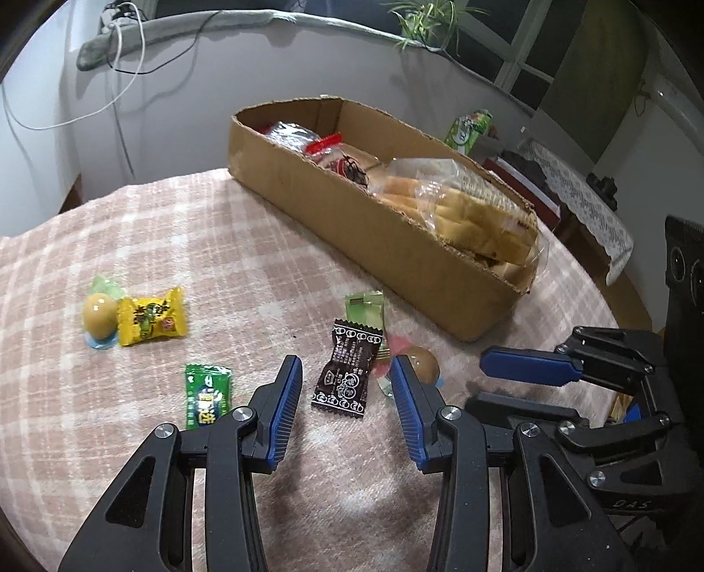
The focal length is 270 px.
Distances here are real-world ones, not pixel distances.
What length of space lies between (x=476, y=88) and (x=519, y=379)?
3.031 ft

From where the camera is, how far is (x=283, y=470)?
0.102m

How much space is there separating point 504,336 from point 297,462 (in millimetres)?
171

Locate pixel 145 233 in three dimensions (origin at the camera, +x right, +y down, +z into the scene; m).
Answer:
(-0.149, -0.044, 0.156)

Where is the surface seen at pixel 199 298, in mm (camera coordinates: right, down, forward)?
(-87, 3, 142)

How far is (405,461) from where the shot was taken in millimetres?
116

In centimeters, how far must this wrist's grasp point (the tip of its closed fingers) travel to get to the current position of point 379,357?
2.5

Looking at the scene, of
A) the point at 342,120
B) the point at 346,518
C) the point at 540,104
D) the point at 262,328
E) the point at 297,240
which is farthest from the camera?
the point at 540,104

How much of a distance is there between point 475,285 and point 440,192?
0.168 ft

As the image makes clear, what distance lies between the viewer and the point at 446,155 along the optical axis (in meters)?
0.241

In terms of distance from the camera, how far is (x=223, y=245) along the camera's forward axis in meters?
0.169

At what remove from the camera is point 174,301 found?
0.125 m

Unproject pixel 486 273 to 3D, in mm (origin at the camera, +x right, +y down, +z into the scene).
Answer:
(70, -10, 122)

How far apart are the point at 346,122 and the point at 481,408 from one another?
0.315 m

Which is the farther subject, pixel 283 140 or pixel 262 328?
pixel 283 140

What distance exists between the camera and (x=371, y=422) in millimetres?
126

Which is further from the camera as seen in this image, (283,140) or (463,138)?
(463,138)

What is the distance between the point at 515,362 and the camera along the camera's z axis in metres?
0.117

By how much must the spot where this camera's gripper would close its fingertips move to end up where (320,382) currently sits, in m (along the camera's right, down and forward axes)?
(-0.013, 0.010, 0.000)

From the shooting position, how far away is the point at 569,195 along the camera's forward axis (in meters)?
0.809

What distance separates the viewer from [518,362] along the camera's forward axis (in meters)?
0.116

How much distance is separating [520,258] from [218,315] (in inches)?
7.02

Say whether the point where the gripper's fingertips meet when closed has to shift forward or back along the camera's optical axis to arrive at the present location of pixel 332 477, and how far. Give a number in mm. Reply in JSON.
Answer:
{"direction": "back", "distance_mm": 26}

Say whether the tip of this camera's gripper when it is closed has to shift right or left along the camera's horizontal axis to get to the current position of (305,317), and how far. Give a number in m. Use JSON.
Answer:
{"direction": "left", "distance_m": 0.024}

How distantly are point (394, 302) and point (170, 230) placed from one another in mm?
169

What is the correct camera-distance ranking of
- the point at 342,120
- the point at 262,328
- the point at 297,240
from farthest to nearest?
the point at 342,120 → the point at 297,240 → the point at 262,328

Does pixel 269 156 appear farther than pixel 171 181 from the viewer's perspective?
No
